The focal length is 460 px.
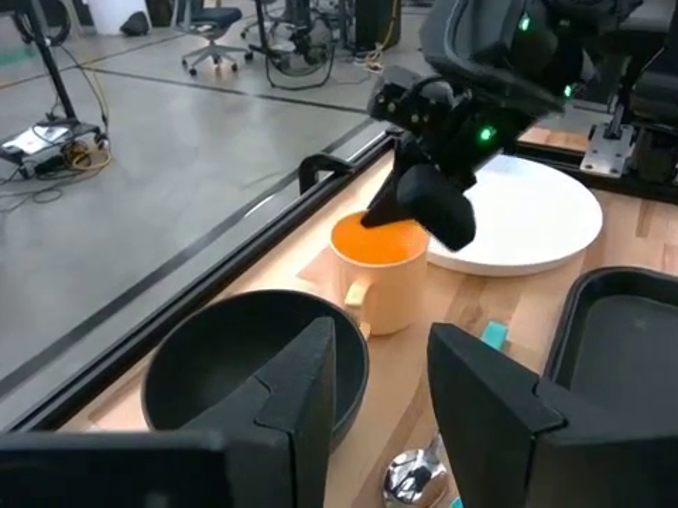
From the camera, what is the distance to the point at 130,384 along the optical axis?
0.388 m

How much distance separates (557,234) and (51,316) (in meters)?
1.903

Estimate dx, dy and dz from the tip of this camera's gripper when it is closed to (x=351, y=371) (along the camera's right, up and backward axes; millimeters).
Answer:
(-2, -64, -215)

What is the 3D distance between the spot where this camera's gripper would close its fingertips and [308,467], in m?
0.044

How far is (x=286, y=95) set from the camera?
3.776 m

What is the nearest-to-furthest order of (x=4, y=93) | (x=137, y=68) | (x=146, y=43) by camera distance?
(x=4, y=93) → (x=137, y=68) → (x=146, y=43)

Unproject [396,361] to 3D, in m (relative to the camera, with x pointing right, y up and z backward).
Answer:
(0.049, -0.093, -0.393)

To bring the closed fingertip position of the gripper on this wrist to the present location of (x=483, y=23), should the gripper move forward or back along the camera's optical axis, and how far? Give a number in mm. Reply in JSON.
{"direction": "forward", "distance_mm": 146}

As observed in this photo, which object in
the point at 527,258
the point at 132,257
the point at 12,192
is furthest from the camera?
the point at 12,192

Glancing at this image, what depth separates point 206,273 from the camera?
1.559ft

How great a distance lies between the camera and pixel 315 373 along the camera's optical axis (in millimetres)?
75

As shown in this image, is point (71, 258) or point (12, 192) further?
point (12, 192)

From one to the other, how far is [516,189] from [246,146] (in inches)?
103.77

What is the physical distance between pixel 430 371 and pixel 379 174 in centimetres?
59.0

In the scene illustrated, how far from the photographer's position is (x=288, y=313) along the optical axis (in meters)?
0.365

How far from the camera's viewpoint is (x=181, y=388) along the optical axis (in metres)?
0.321

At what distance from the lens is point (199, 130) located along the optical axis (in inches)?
129.10

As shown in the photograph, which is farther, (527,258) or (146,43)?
(146,43)

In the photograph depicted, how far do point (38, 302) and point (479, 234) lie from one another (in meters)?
1.939

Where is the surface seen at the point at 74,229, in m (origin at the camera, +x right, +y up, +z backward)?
(-1.338, 0.124, -2.302)

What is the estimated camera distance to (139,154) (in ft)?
9.815

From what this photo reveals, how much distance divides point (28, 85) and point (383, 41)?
3137 millimetres

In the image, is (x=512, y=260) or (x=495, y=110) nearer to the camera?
(x=495, y=110)

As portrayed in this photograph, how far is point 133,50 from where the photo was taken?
5.196 metres

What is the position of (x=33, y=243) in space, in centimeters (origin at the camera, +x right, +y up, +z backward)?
(-149.5, 5.1, -222.1)

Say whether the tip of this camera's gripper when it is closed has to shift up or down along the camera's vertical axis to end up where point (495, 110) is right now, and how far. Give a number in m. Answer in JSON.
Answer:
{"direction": "up", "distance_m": 0.122}

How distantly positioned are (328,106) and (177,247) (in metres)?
1.895
